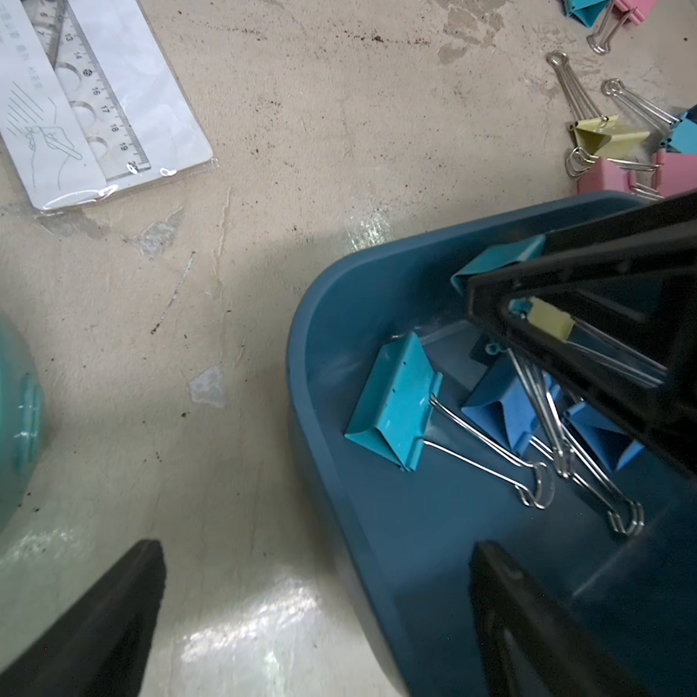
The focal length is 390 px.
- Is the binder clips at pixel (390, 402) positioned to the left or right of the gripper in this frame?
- Right
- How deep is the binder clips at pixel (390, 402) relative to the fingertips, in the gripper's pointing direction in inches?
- 3.0 inches
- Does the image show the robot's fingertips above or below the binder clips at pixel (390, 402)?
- Below
